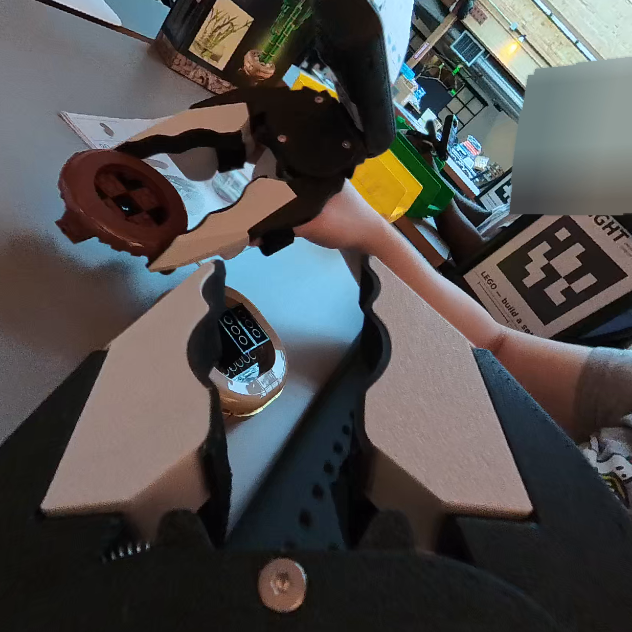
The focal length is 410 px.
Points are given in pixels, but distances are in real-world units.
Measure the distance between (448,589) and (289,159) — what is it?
0.823 ft

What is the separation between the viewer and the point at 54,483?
0.065 metres

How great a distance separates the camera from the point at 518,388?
8.6 cm

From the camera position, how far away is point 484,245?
2.859 ft

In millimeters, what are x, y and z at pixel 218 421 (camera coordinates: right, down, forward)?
(-18, 19, 77)

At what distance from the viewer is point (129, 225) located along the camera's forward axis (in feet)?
0.760

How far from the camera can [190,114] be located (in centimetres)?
26.6

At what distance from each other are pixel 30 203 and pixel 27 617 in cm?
27.1

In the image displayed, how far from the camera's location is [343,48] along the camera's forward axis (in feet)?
0.648

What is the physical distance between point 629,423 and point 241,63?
66.1 centimetres

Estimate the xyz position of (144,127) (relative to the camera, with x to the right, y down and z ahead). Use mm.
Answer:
(-177, -197, 407)

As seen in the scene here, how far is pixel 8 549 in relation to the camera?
5.7cm

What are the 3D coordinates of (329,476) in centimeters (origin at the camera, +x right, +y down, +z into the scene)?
(0.8, 10.0, 26.6)

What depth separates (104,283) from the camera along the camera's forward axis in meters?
0.254

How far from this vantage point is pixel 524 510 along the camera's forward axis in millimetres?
65
